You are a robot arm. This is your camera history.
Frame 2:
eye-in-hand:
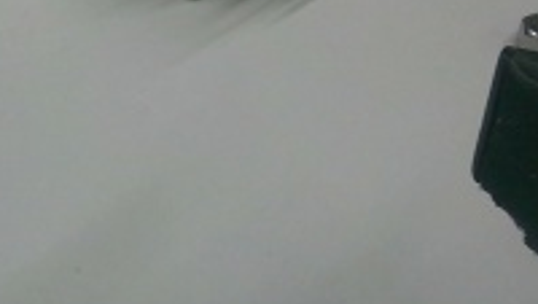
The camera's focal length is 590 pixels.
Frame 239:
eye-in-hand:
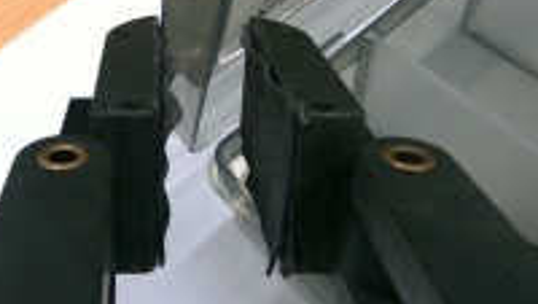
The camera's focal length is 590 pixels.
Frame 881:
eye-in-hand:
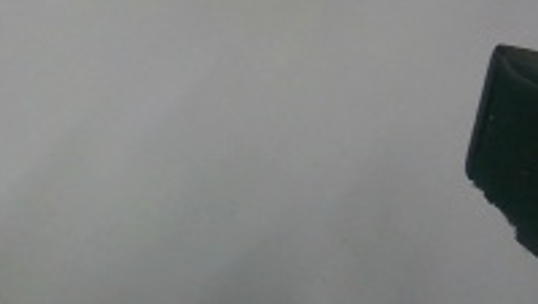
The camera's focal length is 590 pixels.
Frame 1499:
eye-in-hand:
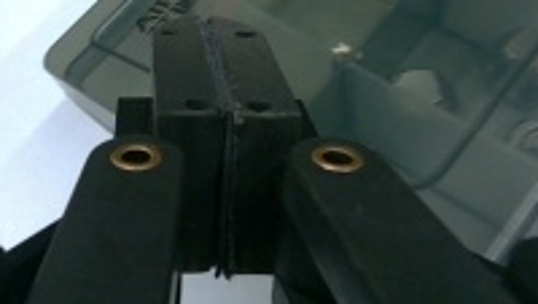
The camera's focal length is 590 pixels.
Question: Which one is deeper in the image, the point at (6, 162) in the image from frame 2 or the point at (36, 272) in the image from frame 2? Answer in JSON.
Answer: {"answer": "point at (6, 162) in the image from frame 2"}

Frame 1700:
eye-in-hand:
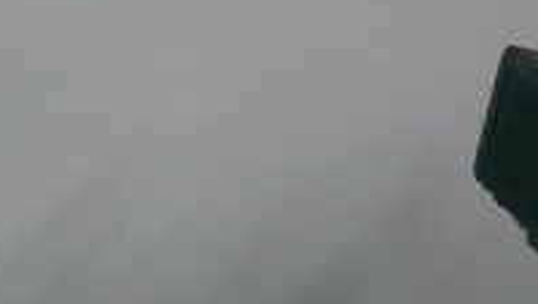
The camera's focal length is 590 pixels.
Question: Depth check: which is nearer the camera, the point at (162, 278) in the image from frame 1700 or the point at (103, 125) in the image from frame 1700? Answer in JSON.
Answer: {"answer": "point at (162, 278) in the image from frame 1700"}

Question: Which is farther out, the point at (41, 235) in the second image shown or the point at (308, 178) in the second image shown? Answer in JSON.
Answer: {"answer": "point at (308, 178) in the second image shown"}

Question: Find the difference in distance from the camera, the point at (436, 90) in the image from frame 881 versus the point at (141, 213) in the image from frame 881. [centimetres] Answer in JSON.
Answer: {"answer_cm": 3}

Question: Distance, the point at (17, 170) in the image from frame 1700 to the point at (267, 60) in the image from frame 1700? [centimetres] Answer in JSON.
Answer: {"answer_cm": 9}

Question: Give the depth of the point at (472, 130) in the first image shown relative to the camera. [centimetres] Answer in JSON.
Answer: {"answer_cm": 22}

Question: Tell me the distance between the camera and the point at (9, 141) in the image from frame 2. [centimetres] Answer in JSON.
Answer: {"answer_cm": 22}

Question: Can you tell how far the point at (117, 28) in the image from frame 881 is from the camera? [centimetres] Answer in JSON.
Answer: {"answer_cm": 20}

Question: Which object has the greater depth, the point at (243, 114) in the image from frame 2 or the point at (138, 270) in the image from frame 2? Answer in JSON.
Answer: {"answer": "point at (243, 114) in the image from frame 2"}

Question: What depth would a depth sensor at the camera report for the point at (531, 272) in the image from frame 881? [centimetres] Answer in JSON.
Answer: {"answer_cm": 15}

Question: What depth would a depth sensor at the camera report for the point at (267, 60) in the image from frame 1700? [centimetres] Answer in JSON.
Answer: {"answer_cm": 19}

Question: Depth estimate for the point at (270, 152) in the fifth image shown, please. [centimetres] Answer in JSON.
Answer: {"answer_cm": 17}

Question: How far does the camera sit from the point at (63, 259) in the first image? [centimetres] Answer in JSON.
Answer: {"answer_cm": 18}

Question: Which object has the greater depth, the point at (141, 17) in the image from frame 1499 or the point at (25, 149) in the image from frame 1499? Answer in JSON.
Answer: {"answer": "point at (25, 149) in the image from frame 1499"}

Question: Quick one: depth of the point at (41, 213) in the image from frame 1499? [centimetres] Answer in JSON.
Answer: {"answer_cm": 20}

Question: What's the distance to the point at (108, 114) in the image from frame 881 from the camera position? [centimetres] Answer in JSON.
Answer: {"answer_cm": 17}

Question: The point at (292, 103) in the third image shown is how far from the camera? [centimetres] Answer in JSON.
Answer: {"answer_cm": 18}

